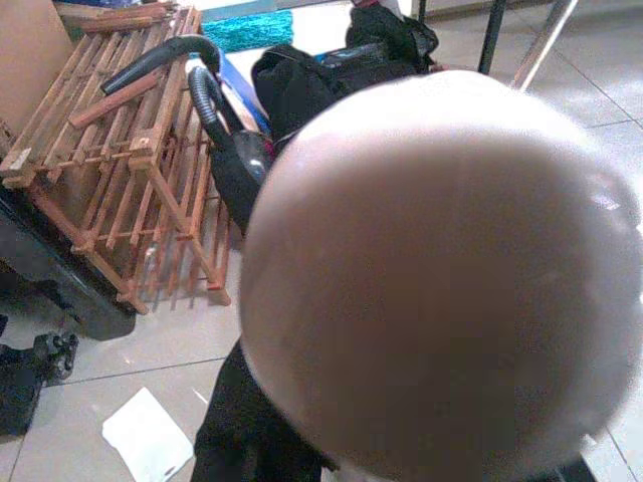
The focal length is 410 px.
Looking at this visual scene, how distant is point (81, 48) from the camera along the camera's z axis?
856mm

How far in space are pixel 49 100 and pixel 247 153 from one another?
0.363m

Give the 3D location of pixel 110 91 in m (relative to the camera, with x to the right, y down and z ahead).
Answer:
(-0.364, -0.250, 0.686)

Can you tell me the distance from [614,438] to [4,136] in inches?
44.11

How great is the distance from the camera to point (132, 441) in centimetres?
77.5

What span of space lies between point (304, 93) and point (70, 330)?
29.63 inches

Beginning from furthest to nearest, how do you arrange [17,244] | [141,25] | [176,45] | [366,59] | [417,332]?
1. [366,59]
2. [141,25]
3. [176,45]
4. [17,244]
5. [417,332]

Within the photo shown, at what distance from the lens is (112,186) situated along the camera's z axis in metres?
0.825

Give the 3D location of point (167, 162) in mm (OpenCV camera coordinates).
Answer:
(-347, -171, 895)

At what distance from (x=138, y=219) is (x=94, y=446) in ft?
1.458

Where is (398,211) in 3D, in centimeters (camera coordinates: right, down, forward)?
(0.8, -0.3, 4.3)

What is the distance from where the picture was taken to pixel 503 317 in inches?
1.62

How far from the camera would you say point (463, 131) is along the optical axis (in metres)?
0.045

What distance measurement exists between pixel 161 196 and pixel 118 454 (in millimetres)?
501

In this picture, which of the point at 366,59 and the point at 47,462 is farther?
the point at 366,59

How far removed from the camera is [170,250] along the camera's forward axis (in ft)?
3.359

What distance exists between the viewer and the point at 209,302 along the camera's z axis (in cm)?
94.9

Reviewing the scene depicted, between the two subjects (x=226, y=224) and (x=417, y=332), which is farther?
(x=226, y=224)

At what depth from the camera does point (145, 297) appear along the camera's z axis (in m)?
0.951

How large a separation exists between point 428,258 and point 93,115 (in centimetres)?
75.3

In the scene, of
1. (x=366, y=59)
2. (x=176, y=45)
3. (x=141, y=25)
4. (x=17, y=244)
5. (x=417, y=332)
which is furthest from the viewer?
(x=366, y=59)

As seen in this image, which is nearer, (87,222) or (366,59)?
(87,222)

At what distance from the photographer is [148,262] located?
38.04 inches
